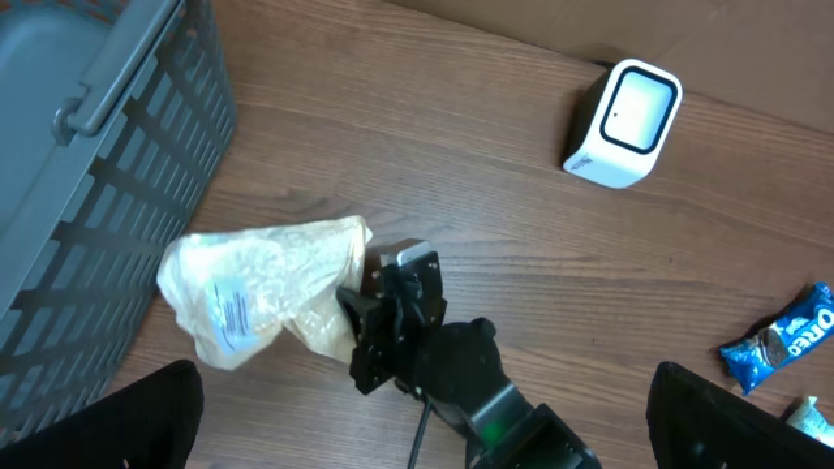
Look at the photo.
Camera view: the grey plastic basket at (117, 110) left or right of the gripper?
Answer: Left
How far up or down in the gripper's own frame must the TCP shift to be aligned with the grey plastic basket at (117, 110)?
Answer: Up: 3.9 centimeters
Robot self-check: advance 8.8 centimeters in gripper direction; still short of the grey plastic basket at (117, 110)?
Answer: Yes
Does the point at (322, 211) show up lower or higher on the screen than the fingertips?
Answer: Higher
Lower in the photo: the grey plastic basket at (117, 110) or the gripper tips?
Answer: The gripper tips
